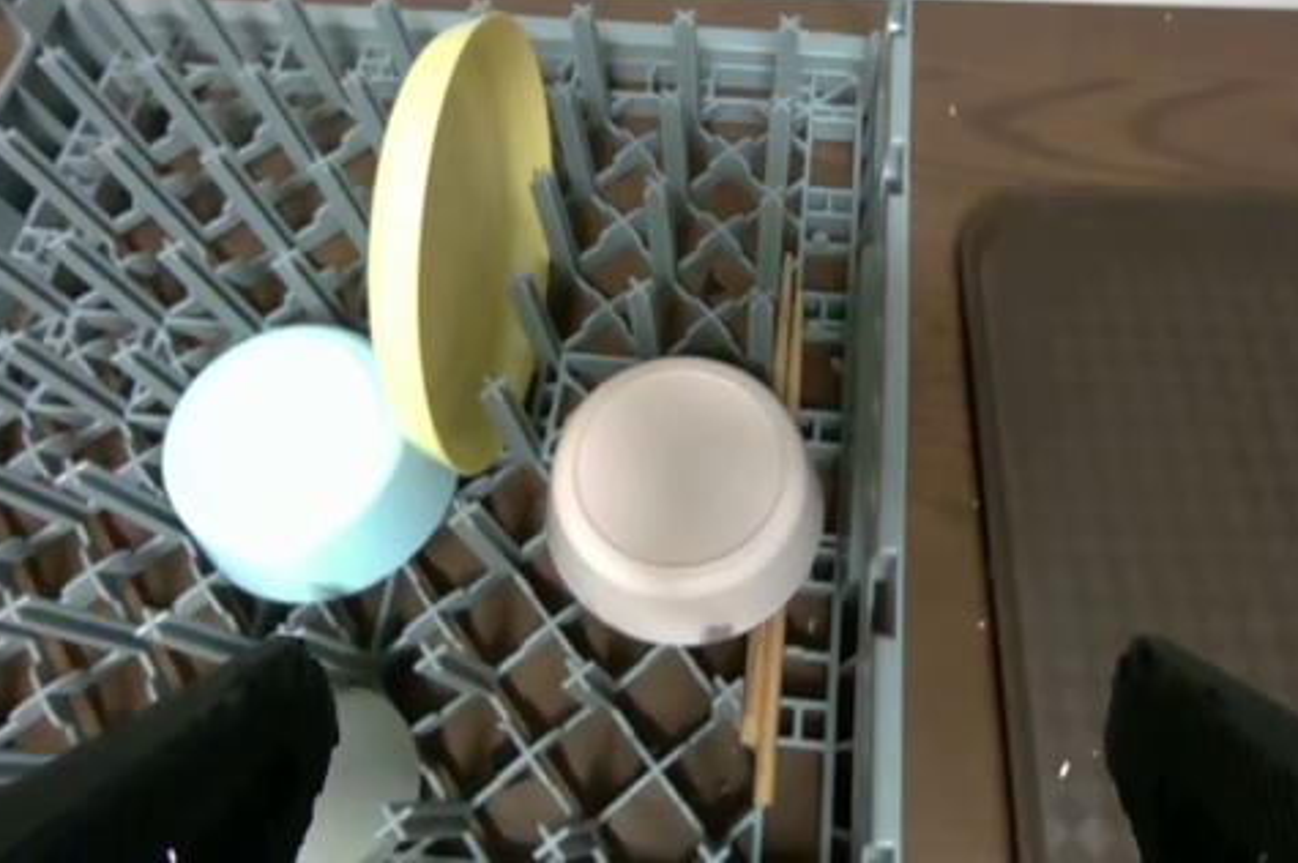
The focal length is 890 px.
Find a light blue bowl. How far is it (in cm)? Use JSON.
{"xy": [307, 495], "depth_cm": 34.4}
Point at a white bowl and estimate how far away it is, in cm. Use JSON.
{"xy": [684, 503], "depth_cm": 33.8}
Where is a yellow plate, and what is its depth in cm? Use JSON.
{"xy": [471, 211], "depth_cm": 36.4}
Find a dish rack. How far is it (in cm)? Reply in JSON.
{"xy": [94, 206], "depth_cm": 49.9}
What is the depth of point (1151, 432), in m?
0.441
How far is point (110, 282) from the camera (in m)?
0.461
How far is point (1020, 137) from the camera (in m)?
0.525
